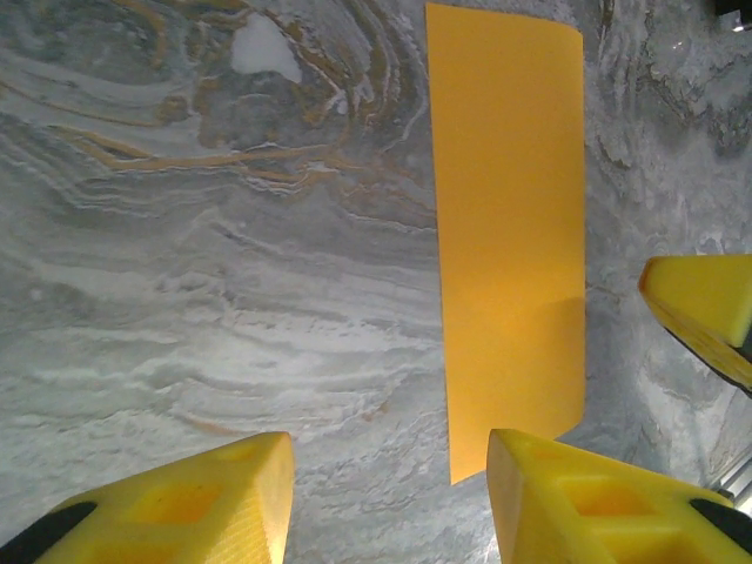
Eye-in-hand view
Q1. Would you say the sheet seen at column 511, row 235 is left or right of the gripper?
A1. right

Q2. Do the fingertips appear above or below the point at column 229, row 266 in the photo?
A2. below

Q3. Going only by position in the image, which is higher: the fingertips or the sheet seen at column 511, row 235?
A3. the sheet seen at column 511, row 235

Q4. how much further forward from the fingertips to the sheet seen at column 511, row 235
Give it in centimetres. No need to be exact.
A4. 13

